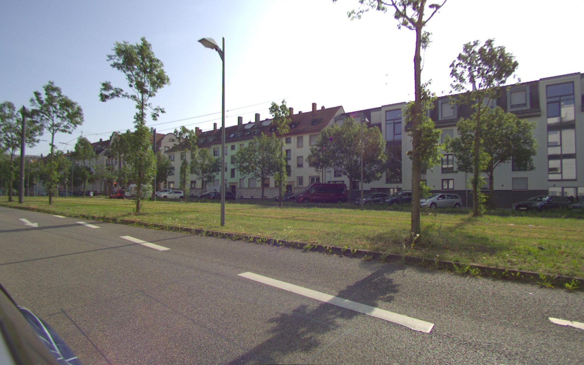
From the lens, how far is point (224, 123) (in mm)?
10538

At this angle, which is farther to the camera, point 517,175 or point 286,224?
point 517,175

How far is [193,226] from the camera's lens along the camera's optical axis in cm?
1034

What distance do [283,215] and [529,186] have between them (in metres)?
29.0

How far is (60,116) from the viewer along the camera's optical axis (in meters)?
21.7

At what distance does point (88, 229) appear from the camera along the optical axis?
36.0 ft

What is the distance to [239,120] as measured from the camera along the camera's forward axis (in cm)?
6166

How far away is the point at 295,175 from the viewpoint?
158 ft

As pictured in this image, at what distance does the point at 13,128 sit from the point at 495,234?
39.0 m

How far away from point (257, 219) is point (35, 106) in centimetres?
2014

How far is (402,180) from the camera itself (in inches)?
1851

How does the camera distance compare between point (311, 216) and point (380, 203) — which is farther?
point (380, 203)

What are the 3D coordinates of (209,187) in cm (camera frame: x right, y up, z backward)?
(-1458, -116, -5665)

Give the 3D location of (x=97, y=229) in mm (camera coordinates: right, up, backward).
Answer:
(-6807, -1688, -10889)

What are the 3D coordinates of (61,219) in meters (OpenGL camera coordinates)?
(-10.91, -1.80, -14.68)

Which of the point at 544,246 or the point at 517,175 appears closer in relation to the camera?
the point at 544,246

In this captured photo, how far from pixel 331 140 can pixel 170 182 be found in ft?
162

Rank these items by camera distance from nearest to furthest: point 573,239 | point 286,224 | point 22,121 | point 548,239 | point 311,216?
point 548,239 < point 573,239 < point 286,224 < point 311,216 < point 22,121

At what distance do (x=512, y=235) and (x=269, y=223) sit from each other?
24.4ft

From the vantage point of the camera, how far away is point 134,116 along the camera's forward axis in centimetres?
1459

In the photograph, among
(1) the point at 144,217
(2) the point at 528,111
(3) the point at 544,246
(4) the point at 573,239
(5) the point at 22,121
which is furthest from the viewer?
(2) the point at 528,111

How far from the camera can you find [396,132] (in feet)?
145

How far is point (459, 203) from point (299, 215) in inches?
714
